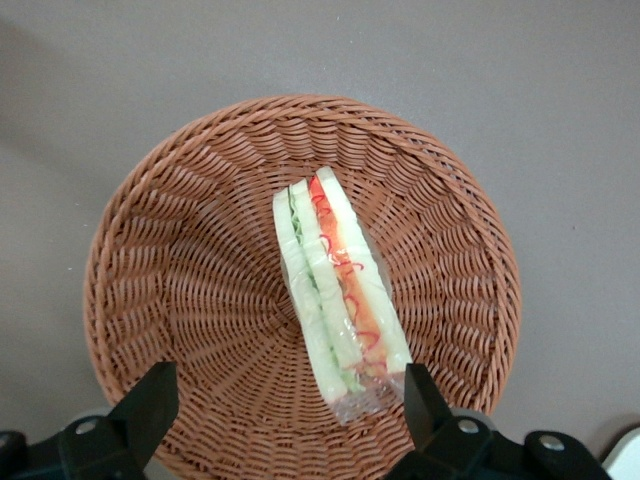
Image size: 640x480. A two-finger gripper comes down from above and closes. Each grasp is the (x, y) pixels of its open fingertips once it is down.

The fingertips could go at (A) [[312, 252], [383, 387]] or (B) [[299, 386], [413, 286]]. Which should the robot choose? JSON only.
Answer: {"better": "B", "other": "slips"}

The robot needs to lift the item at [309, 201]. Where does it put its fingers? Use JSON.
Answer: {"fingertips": [[280, 351], [416, 279]]}

